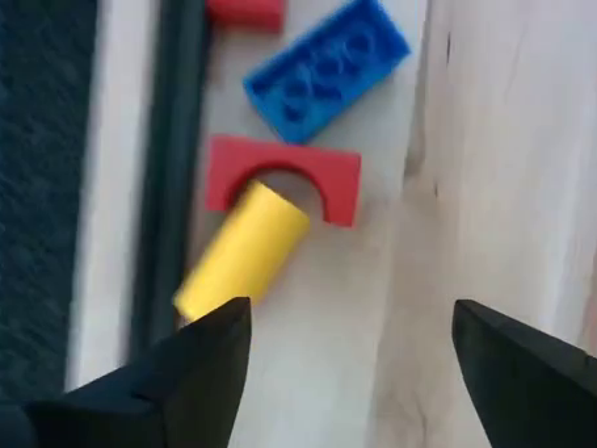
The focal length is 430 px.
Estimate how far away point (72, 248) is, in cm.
18.3
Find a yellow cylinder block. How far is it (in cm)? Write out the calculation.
Pixel: (264, 229)
Edges: (211, 242), (270, 281)
Apparent size = sqrt((270 - 211)^2 + (281 - 242)^2) = 71 px
Actual size: about 2.9 cm
Depth = focal length * actual size / apparent size = 430 * 2.9 / 71 = 17.6 cm
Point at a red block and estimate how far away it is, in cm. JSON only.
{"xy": [244, 156], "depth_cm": 16.0}
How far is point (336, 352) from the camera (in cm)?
20.1
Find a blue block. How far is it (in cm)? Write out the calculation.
Pixel: (337, 61)
Edges: (263, 118), (392, 23)
Apparent size = sqrt((392 - 263)^2 + (118 - 23)^2) = 160 px
Actual size: about 6.4 cm
Depth = focal length * actual size / apparent size = 430 * 6.4 / 160 = 17.2 cm
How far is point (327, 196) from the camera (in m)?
0.166
